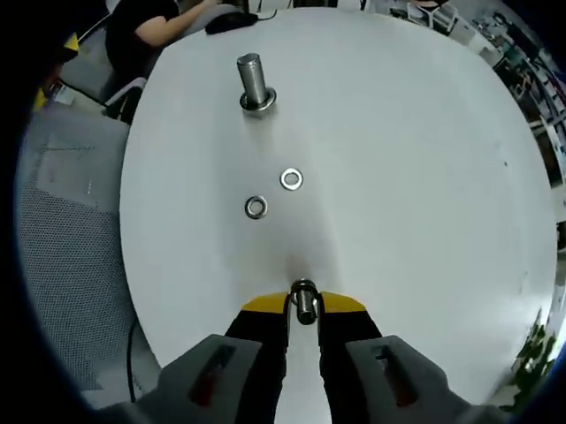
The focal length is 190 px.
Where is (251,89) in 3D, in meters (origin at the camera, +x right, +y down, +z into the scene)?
(-0.039, -0.106, 0.135)

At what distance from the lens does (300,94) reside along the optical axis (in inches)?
6.89

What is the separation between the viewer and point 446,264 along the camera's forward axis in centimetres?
14.0

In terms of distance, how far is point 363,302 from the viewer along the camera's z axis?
0.451 feet

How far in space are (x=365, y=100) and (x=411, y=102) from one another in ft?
0.23

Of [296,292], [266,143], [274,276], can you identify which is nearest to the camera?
[296,292]

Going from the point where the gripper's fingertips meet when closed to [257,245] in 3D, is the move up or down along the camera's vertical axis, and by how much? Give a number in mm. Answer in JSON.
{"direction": "up", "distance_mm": 28}

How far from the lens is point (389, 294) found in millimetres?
138

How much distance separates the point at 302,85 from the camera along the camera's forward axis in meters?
0.18

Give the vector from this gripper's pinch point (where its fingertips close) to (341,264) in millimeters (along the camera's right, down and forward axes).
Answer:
(25, -12, 16)

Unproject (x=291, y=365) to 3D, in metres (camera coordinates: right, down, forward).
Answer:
(-0.005, 0.141, 0.127)

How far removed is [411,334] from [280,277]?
0.14 m

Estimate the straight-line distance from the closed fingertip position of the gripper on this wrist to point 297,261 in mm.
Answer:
25

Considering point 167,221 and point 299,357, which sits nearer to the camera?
point 299,357

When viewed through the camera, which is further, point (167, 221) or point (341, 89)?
point (341, 89)

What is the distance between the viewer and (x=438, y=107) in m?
0.18

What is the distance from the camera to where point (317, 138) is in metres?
0.16

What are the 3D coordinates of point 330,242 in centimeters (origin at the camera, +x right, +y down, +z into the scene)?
(2.7, 2.5, 14.7)

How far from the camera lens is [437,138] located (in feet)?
0.54

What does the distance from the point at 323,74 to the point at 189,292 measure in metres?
0.28

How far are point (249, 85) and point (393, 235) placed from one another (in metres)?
0.18

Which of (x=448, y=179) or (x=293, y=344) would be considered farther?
(x=448, y=179)

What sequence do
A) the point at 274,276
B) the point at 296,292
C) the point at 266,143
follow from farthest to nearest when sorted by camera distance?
the point at 266,143 → the point at 274,276 → the point at 296,292

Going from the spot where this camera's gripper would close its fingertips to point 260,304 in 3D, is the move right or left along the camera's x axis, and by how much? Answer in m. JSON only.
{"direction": "left", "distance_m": 0.031}

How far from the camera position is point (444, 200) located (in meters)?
0.15

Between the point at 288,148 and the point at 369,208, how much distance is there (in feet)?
0.29

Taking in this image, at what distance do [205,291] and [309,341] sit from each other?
0.331 ft
